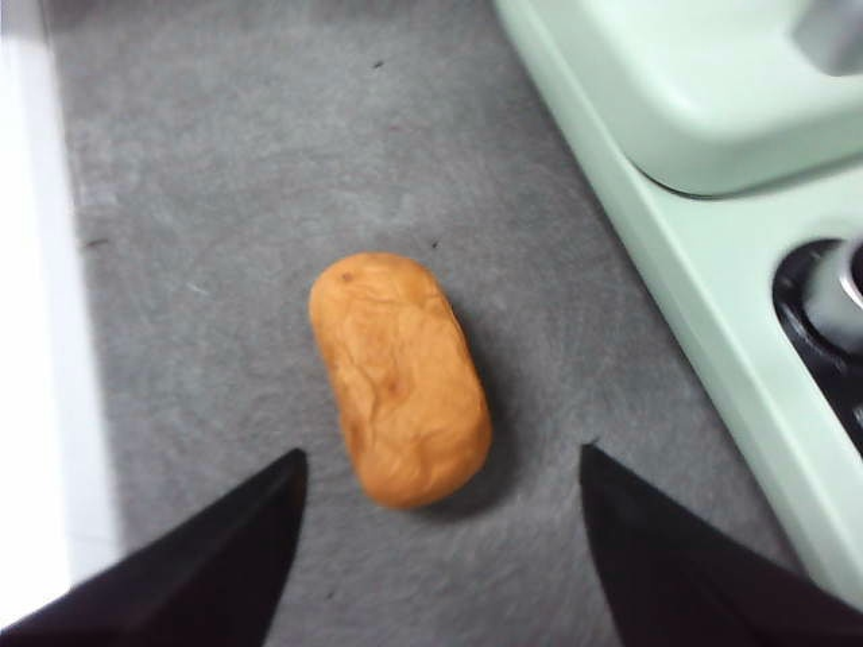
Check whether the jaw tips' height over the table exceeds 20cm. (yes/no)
No.

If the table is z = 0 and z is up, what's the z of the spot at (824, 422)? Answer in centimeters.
About 6cm.

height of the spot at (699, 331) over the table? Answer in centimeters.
About 4cm.

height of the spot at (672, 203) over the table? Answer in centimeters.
About 6cm.

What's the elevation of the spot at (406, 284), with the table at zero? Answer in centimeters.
About 4cm.

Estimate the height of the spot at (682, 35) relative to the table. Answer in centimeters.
About 9cm.

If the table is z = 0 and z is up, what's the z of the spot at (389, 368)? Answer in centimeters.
About 5cm.

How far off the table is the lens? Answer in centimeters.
About 22cm.

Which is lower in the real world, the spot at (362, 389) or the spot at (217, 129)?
The spot at (217, 129).

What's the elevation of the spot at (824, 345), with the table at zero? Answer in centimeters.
About 6cm.

